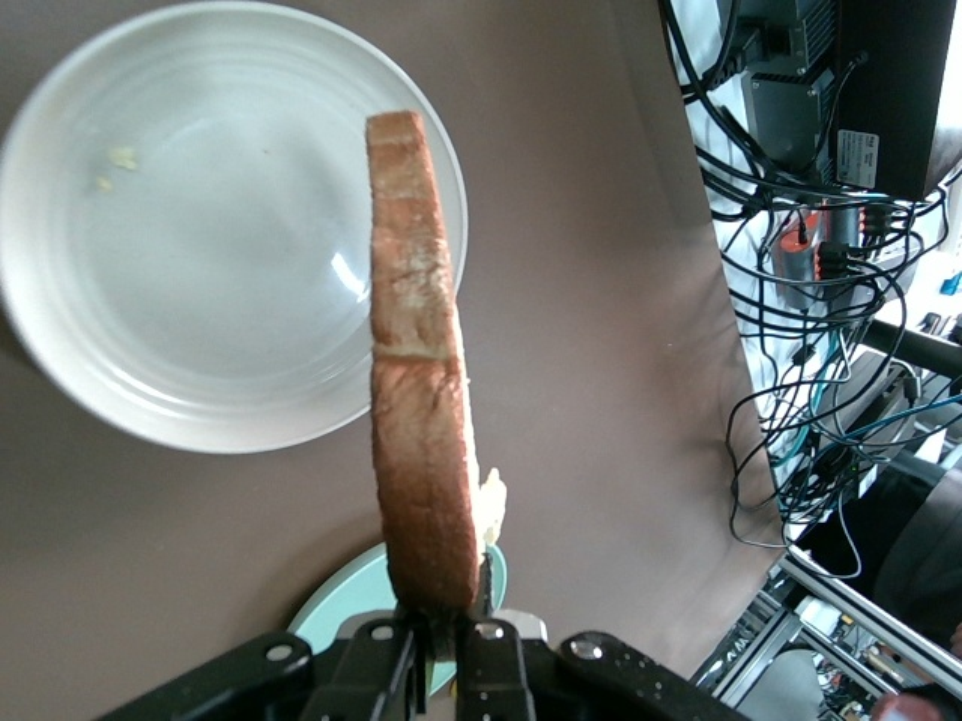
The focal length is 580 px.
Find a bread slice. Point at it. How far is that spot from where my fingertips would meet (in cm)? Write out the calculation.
Where the fingertips would meet: at (449, 586), depth ≈ 16.4 cm
Bread slice: at (426, 464), depth ≈ 10.9 cm
Forward = object depth - fingertip depth = 10.9 - 16.4 = -5.5 cm
Right of the fingertips ≈ -0.1 cm
Down from the fingertips ≈ -4.4 cm
Straight-line distance = √(forward² + right² + down²) = √((-5.5)² + (-0.1)² + (-4.4)²) = 7.0 cm
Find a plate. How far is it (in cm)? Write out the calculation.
Location: (185, 199)
Opposite edges: (87, 406), (355, 34)
Apparent size = √((355 - 87)² + (406 - 34)²) = 458 px
Physical size ≈ 18.8 cm
Depth = focal length · physical size / apparent size = 580 · 18.8 / 458 = 23.8 cm
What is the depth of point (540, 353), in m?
0.432
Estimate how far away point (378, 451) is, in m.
0.110
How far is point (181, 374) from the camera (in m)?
0.272
